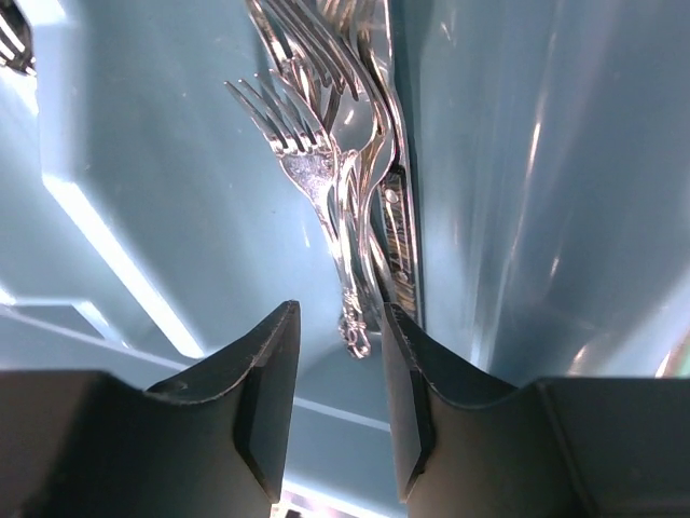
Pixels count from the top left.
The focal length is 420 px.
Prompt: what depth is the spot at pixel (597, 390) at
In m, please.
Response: roughly 0.03 m

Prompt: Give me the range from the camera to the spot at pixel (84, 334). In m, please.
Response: roughly 0.30 m

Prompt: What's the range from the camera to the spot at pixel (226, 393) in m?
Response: roughly 0.07 m

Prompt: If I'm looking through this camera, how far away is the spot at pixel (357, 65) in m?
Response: roughly 0.13 m

